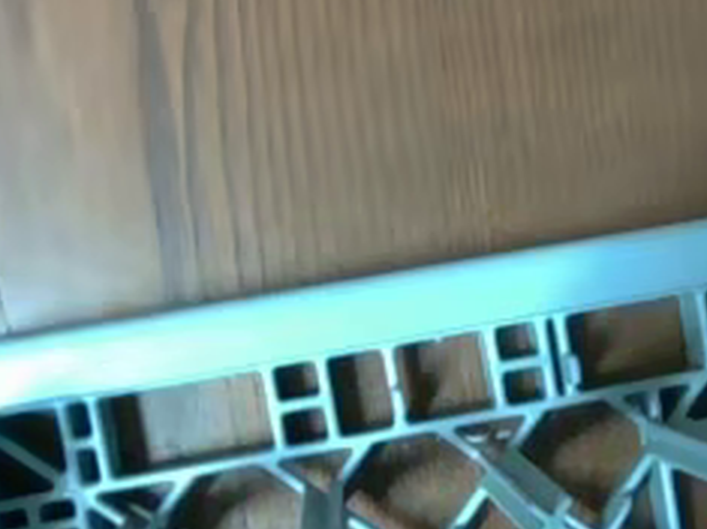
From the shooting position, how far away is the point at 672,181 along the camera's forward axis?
1.035 ft

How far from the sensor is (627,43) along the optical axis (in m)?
0.32

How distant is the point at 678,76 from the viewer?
1.044ft

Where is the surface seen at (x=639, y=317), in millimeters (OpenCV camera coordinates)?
(90, 16, 300)

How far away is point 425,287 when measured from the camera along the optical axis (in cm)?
28.2

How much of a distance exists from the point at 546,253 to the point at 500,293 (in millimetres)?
18

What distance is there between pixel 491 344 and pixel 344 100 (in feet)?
0.29

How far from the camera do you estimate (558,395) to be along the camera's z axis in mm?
293

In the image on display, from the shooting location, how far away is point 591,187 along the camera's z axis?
1.033ft

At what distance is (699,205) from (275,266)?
0.14 metres

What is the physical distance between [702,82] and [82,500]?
0.23 meters

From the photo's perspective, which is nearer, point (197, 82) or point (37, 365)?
point (37, 365)

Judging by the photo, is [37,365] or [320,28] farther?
[320,28]

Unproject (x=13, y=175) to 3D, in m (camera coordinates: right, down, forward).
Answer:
(-0.102, -0.026, 0.311)

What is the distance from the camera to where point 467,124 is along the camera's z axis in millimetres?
315

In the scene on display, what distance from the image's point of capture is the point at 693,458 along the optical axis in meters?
0.29

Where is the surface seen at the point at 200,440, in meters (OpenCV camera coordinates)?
(-0.046, 0.054, 0.298)

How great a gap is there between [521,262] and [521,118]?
0.186ft

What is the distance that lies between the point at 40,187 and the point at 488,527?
0.17 metres

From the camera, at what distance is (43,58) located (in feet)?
1.03

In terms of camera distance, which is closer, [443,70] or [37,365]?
[37,365]
